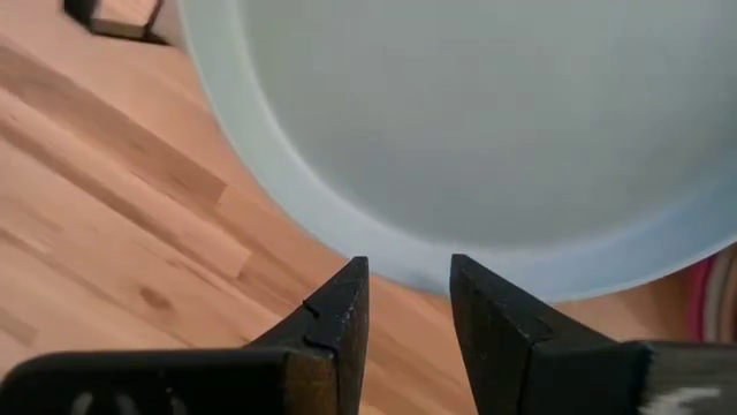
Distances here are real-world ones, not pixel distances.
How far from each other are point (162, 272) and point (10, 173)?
0.16 meters

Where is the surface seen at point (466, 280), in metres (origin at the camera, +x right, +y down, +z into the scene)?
(0.022, 0.017, 0.088)

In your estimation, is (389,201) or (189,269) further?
(189,269)

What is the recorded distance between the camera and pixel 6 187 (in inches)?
13.82

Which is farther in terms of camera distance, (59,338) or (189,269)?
(59,338)

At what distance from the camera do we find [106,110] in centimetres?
31.8

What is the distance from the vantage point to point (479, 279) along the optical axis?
8.7 cm

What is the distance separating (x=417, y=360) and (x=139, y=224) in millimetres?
296

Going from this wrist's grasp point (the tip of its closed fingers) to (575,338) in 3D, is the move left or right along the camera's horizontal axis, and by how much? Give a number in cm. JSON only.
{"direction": "right", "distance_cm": 2.2}

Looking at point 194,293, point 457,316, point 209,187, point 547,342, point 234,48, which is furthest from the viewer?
point 194,293

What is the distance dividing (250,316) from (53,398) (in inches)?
14.07

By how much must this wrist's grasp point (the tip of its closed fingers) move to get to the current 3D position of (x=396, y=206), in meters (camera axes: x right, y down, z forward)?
(-0.002, -0.019, 0.035)

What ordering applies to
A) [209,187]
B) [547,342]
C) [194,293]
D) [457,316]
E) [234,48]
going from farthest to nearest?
[194,293] > [209,187] > [234,48] > [457,316] > [547,342]

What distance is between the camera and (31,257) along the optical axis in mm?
373

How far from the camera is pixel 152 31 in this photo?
0.15 m

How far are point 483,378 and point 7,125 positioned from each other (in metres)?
0.45

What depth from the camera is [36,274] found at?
1.243 feet

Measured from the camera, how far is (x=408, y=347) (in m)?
0.36

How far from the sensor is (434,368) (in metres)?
0.37

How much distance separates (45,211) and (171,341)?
6.86 inches

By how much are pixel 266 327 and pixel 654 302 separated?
14.04 inches

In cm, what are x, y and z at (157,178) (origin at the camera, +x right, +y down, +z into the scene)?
(-19.5, -2.7, 33.3)

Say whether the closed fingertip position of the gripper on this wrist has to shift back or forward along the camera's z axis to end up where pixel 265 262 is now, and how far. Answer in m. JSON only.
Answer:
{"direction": "forward", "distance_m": 0.239}

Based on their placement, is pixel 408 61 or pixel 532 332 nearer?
pixel 532 332

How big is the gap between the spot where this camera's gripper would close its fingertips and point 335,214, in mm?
43

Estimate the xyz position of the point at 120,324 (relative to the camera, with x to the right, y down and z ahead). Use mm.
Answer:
(-267, 122, 388)

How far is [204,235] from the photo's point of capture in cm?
34.6
